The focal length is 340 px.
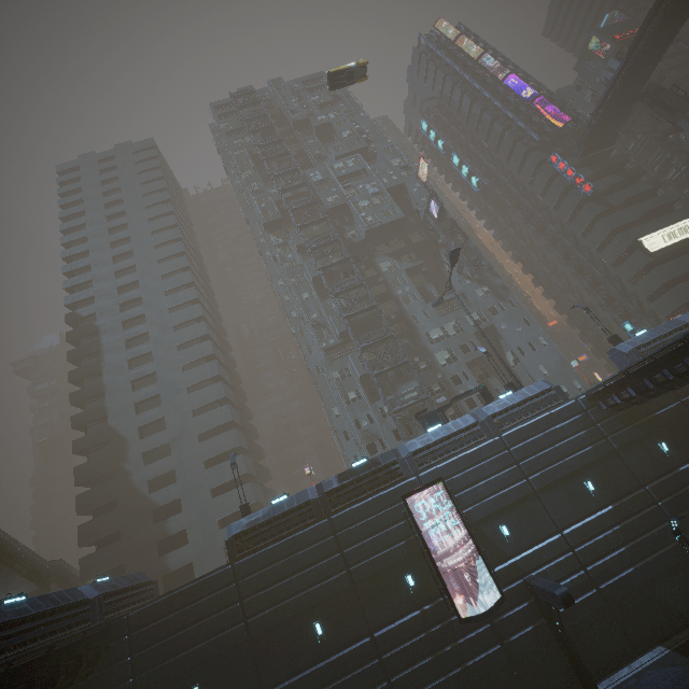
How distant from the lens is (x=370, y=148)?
5838 cm

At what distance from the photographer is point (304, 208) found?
162ft

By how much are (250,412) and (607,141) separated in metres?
63.6

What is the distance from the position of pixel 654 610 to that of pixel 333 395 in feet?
101

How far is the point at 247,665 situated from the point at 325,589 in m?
5.22

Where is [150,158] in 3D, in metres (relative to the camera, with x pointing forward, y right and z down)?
(60.12, -33.91, -32.41)

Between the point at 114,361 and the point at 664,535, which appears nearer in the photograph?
the point at 664,535

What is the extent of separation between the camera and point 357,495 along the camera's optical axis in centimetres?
2153

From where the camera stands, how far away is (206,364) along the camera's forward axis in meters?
41.3

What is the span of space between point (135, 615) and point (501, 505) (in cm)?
2147

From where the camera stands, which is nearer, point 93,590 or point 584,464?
point 93,590

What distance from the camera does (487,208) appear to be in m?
65.8

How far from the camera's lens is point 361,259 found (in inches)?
1877

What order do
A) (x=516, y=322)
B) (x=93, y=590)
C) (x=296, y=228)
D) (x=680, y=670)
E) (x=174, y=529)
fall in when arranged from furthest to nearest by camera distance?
1. (x=296, y=228)
2. (x=516, y=322)
3. (x=174, y=529)
4. (x=93, y=590)
5. (x=680, y=670)

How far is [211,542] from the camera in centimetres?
3284

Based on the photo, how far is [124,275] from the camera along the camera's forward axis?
48.9 meters

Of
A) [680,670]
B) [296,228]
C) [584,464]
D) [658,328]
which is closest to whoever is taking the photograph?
[680,670]

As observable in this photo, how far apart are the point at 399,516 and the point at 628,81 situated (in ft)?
184

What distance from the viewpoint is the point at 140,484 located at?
3556 cm

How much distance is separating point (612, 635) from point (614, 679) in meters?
1.79

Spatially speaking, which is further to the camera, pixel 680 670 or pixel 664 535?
pixel 664 535

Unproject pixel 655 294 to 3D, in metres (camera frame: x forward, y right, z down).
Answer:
(43.09, 38.85, -6.26)

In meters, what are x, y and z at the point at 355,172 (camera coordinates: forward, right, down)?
(51.62, 1.69, -25.73)
